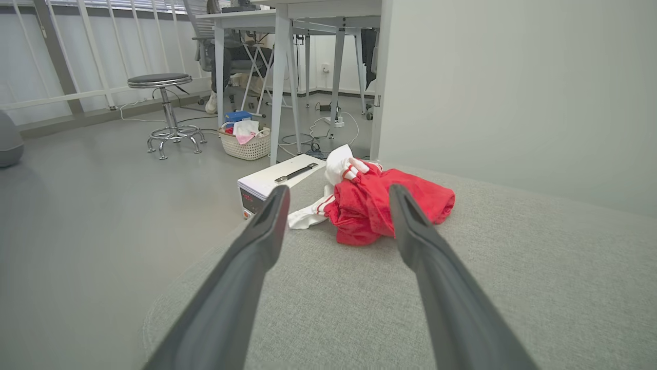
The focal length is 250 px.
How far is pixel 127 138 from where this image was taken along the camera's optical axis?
192.4 cm

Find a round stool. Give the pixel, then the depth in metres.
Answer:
(160, 81), 1.344 metres

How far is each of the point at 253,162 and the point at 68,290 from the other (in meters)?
0.94

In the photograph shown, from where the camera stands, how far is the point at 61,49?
1.83m

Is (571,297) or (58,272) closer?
(571,297)

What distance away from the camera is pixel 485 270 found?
0.903 ft

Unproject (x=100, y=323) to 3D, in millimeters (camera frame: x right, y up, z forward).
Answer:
(-578, -375, 605)

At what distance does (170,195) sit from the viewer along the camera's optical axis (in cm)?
115.3

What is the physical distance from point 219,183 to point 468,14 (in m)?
1.17

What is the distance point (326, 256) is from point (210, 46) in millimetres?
2495

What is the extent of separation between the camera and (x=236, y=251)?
0.07 meters

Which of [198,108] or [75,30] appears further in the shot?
[198,108]

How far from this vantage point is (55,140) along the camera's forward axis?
77.50 inches

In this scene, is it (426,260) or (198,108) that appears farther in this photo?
(198,108)

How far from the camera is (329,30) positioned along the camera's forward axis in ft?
4.94

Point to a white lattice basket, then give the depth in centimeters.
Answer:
[248, 146], 139.4 centimeters

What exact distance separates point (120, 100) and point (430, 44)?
282.4 centimetres

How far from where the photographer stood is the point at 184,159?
1528mm

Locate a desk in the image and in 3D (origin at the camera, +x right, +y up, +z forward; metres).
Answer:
(279, 77), at (-0.207, 0.437, 1.095)

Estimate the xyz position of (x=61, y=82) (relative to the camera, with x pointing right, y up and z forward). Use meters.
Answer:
(-2.162, 0.766, 1.920)
